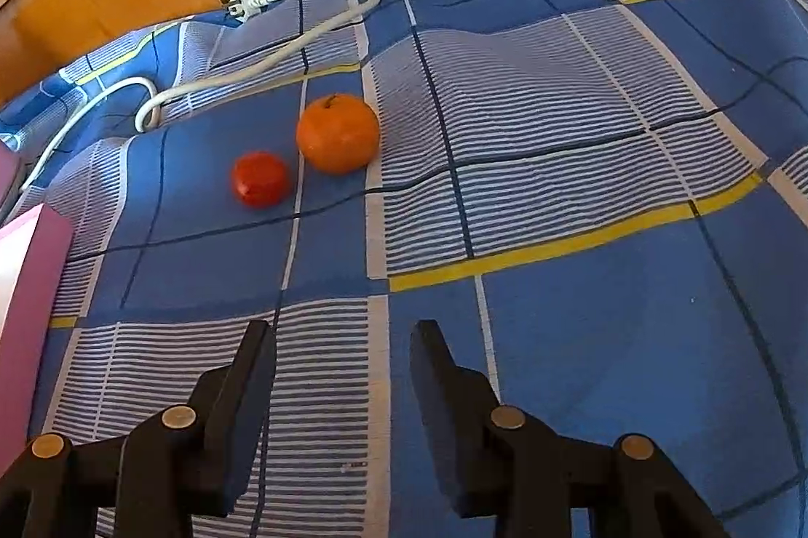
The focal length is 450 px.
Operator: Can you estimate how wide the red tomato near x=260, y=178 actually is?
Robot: 3 centimeters.
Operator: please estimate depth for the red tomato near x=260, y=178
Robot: 21 centimeters.
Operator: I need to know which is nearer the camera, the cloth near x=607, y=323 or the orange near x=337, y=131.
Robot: The cloth.
